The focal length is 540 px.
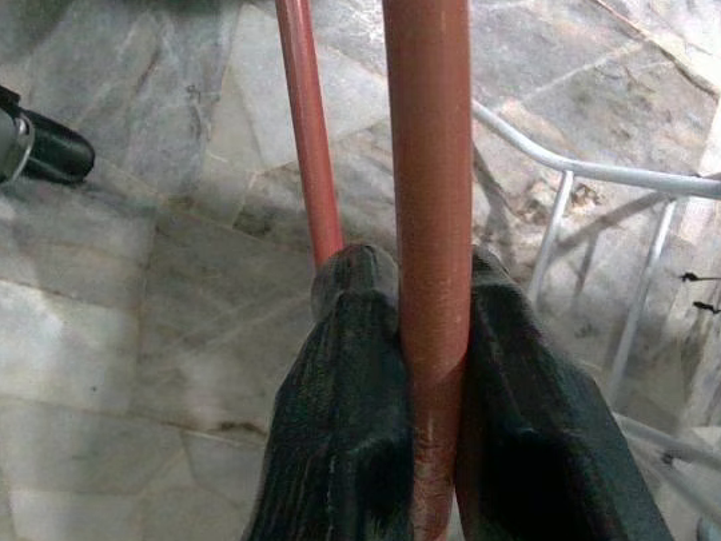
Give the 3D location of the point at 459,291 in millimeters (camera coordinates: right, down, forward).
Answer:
(12, 3, 67)

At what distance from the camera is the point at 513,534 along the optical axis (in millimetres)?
62

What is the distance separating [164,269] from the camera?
0.79m

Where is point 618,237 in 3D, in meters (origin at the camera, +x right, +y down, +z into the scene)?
(0.493, -0.064, 1.024)

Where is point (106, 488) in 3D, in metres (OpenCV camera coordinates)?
(-0.380, 0.324, 0.829)

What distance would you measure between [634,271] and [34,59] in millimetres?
1058

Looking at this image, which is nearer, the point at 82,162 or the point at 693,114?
the point at 82,162

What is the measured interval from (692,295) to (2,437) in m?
1.24

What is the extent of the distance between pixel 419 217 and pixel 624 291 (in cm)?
110.7

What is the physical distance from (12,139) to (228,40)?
1.352 ft

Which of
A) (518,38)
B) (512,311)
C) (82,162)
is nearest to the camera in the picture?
(512,311)

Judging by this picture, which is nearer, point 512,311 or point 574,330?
point 512,311

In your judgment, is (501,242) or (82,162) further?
(501,242)

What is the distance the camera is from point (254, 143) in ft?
2.62

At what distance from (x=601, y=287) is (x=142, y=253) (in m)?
0.81

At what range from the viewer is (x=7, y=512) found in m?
0.79

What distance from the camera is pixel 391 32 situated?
0.207 ft

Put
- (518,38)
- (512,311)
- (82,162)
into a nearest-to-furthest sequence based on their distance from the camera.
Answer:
(512,311) < (82,162) < (518,38)

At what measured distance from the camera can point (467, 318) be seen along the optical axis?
7.0cm

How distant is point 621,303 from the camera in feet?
3.45

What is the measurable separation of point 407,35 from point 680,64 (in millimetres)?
1175

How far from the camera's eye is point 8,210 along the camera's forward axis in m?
0.72

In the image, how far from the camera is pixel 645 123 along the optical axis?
999 mm
